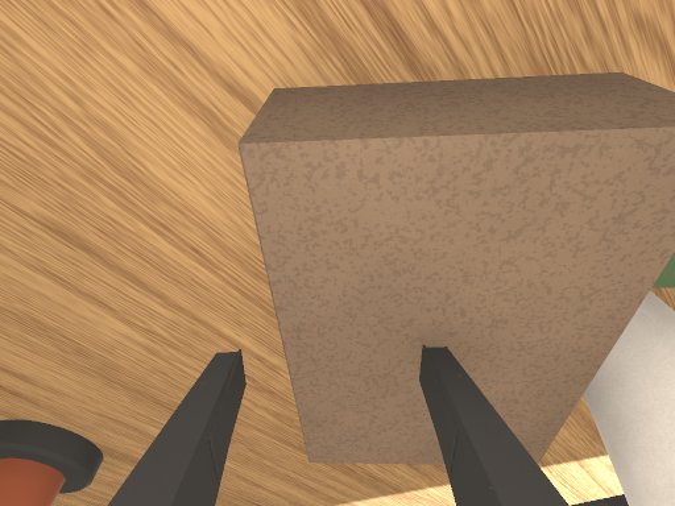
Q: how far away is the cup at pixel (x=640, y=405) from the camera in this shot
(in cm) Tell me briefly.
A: Somewhere near 13.7 centimetres.
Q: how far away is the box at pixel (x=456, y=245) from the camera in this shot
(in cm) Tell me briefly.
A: Somewhere near 10.2 centimetres.
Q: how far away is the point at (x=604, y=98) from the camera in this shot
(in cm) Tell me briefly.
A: Somewhere near 9.9 centimetres.
